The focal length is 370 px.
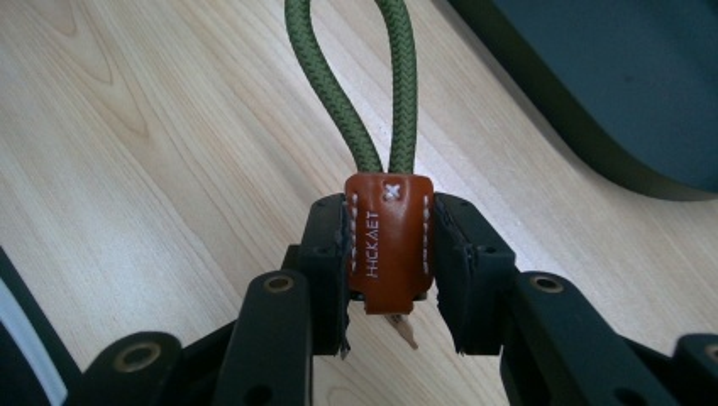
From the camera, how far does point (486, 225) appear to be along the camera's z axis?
80mm

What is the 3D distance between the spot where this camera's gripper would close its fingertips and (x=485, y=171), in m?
0.106

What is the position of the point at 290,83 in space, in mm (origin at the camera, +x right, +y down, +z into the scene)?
(-38, -67, 207)

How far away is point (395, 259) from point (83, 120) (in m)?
0.215

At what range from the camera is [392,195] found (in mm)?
82

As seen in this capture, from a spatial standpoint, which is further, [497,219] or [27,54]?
[27,54]

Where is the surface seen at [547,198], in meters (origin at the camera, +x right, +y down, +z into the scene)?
(0.101, -0.002, 0.195)

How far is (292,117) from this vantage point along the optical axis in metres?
0.205

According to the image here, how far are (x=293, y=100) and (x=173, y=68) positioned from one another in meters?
0.073

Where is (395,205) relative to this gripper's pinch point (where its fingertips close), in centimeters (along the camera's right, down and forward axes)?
(-0.1, -0.6, -3.0)

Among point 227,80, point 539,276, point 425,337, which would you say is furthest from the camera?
point 227,80

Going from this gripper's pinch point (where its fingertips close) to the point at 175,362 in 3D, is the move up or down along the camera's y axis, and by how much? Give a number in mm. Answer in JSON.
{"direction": "down", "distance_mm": 17}

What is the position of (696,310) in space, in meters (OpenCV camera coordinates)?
(0.172, 0.055, 0.186)

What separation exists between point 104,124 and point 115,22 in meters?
0.062

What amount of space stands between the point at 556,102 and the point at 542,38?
0.156 feet

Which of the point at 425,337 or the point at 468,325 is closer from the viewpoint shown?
the point at 468,325

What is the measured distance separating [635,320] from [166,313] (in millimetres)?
243

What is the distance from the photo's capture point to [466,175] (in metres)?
0.198

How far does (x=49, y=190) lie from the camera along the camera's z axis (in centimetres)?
20.4

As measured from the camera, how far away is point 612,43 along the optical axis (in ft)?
0.671

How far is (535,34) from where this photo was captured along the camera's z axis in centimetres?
20.7

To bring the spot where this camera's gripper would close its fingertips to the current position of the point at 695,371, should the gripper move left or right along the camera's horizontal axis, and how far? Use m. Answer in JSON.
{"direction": "right", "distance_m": 0.040}

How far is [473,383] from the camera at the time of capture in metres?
0.185

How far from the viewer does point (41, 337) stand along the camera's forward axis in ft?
0.634

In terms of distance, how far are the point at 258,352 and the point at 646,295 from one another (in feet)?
0.698

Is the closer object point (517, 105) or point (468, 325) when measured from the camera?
point (468, 325)

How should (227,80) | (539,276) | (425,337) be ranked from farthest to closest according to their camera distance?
(227,80) > (425,337) > (539,276)
